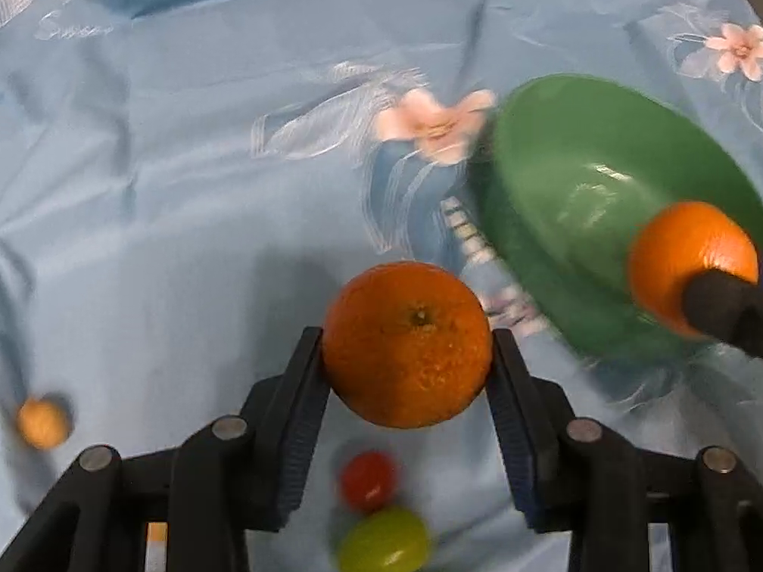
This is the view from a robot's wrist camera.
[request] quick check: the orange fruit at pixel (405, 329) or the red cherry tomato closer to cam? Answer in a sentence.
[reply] That would be the orange fruit.
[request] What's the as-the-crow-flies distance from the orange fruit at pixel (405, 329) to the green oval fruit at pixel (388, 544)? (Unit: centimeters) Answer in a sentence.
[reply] The distance is about 12.2 centimeters.
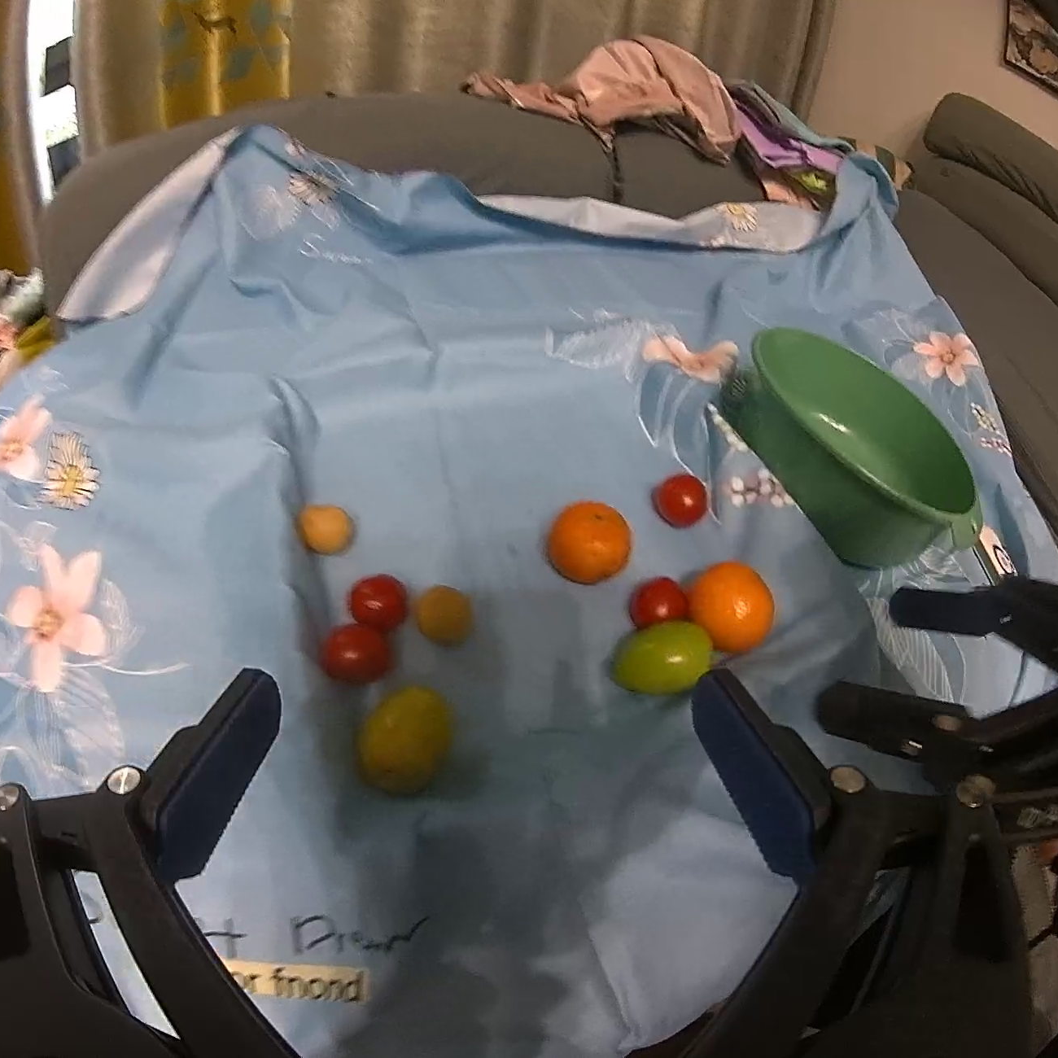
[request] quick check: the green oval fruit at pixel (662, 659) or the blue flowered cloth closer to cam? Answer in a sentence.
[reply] That would be the green oval fruit.
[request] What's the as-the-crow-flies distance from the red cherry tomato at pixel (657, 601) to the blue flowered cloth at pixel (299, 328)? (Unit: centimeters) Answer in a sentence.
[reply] The distance is about 34.5 centimeters.
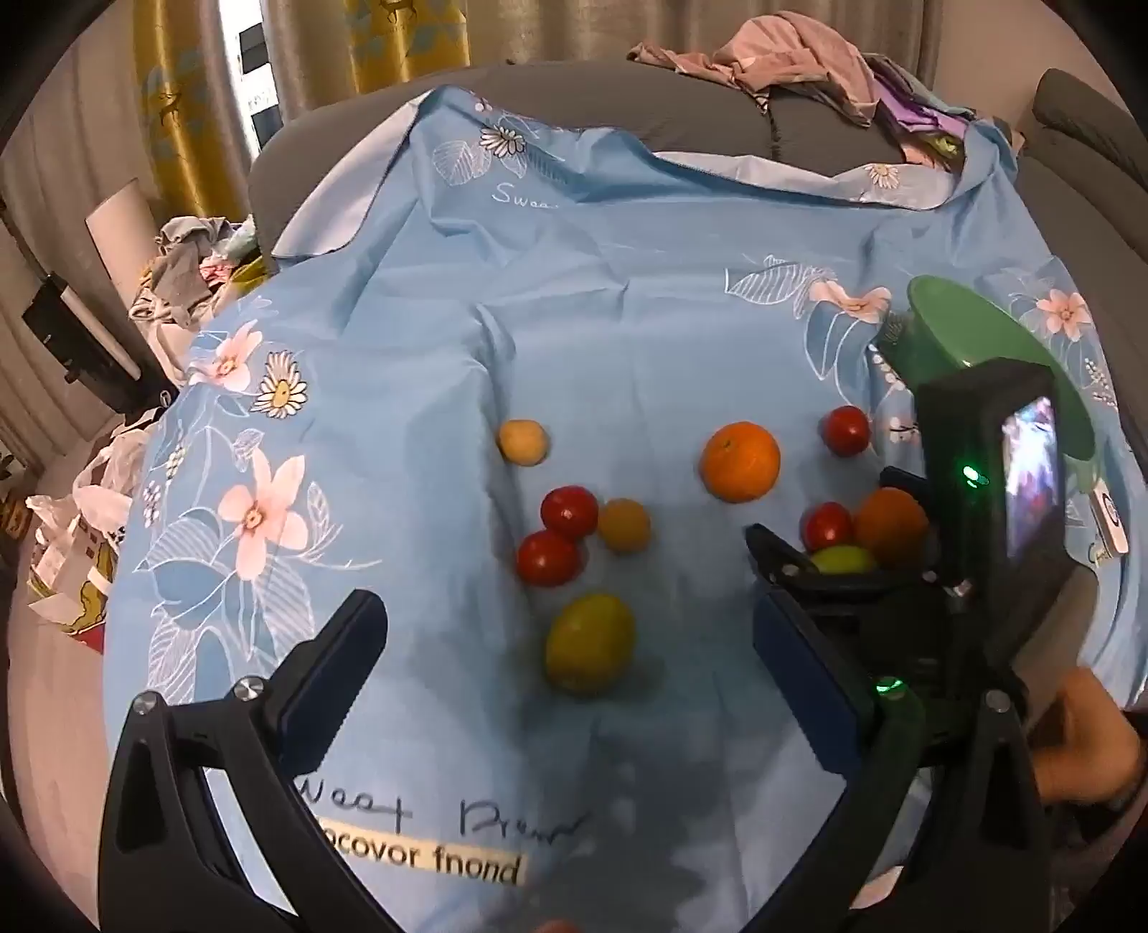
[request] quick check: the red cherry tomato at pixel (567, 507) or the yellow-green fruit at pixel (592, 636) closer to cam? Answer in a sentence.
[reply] That would be the yellow-green fruit.
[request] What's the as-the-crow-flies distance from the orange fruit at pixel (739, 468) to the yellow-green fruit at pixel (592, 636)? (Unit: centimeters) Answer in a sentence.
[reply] The distance is about 11.4 centimeters.
